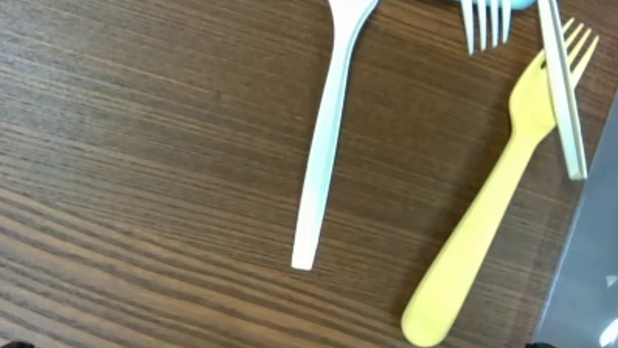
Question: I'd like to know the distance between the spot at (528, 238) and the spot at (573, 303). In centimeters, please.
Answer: 3.9 centimeters

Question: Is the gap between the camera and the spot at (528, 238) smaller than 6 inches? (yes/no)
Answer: No

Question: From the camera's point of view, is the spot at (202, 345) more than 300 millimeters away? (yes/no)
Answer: No

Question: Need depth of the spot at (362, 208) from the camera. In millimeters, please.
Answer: 224 millimeters

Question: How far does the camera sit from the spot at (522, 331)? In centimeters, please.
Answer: 23.6 centimeters

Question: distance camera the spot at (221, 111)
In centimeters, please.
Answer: 21.4 centimeters

